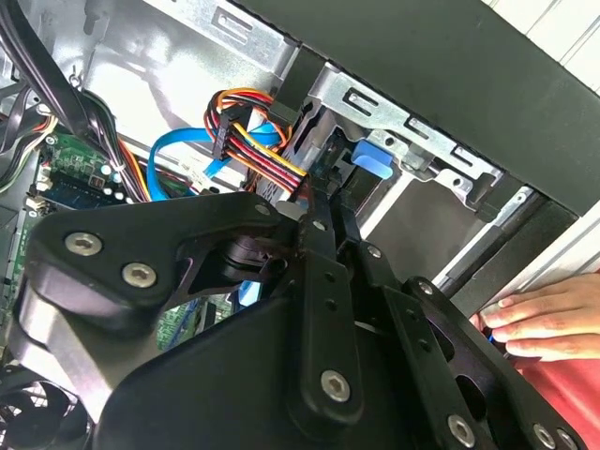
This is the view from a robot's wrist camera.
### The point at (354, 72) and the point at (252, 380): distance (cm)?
9.4 cm

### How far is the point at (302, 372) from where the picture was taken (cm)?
6.5 cm

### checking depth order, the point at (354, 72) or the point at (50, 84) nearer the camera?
The point at (354, 72)

